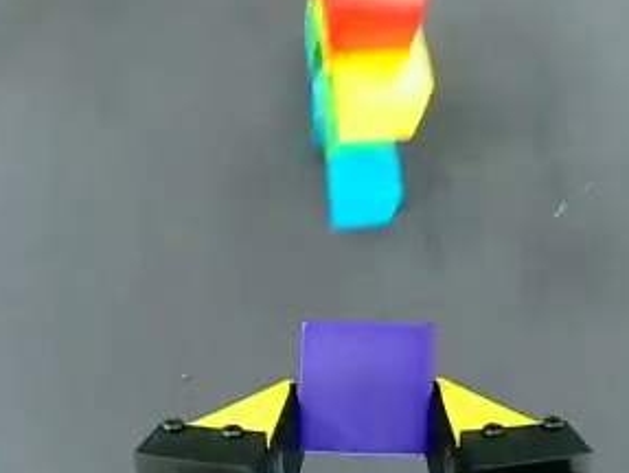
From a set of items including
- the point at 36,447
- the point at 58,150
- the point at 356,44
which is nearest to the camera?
the point at 356,44

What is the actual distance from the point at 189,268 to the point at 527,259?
174mm

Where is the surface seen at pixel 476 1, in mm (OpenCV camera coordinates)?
(107, -163, 274)

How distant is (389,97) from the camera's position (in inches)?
5.99

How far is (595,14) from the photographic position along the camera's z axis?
10.81 inches

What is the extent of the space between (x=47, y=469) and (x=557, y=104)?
36.9cm

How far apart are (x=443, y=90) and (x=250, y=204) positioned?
128 mm

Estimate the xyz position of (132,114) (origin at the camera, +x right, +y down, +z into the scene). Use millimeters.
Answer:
(-109, -70, 252)

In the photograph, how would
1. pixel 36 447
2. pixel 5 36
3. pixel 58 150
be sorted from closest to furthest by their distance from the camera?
pixel 36 447 → pixel 58 150 → pixel 5 36

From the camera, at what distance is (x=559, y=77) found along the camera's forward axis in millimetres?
257

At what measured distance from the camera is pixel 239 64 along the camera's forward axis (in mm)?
260

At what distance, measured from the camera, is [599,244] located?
8.93 inches

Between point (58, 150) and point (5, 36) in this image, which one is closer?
point (58, 150)

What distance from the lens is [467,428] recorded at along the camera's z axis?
0.305ft

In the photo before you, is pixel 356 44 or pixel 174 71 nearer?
pixel 356 44

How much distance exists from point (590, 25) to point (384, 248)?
9.28 inches

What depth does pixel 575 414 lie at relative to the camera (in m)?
0.20

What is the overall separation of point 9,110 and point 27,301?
5.19 inches

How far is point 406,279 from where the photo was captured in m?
0.22

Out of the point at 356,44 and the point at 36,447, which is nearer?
the point at 356,44

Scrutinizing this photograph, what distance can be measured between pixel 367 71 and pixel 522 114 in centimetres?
14.4

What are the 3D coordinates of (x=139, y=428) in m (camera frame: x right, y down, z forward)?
(-0.090, 0.095, 0.206)

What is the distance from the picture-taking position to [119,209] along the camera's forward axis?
237 mm
